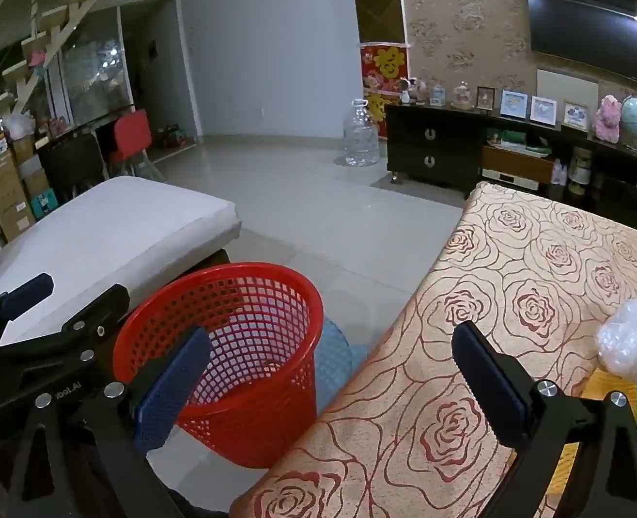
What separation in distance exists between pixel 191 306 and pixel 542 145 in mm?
1482

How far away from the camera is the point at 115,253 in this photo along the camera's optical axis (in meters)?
0.465

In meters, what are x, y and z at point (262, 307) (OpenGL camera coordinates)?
(-0.068, -0.059, -0.357)

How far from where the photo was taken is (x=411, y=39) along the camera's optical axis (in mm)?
1379

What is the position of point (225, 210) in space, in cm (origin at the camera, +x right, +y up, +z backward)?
(-19.1, 9.7, -58.6)

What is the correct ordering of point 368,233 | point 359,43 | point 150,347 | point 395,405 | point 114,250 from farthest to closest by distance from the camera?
point 359,43
point 368,233
point 114,250
point 150,347
point 395,405

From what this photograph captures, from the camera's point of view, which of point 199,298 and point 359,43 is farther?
point 359,43

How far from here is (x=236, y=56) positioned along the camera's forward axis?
230.8 centimetres

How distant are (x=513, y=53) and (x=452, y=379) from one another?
5.620 ft

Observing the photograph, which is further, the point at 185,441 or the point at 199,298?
the point at 185,441

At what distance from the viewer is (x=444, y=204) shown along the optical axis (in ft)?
4.349

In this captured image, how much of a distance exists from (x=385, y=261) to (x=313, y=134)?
1643 mm

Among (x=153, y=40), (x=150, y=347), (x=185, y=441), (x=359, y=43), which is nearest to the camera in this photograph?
(x=150, y=347)

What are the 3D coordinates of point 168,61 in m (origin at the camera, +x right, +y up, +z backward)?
(-2.010, 2.543, -2.933)

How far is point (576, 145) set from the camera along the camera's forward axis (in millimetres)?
832

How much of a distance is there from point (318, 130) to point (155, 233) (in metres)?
2.019

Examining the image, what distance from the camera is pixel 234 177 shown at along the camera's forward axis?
6.631ft

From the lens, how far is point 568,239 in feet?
1.251

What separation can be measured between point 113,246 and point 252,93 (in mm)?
2496

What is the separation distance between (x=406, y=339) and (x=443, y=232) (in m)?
0.961

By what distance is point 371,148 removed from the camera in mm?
1819

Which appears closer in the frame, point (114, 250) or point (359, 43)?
point (114, 250)

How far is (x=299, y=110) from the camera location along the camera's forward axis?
7.398 ft
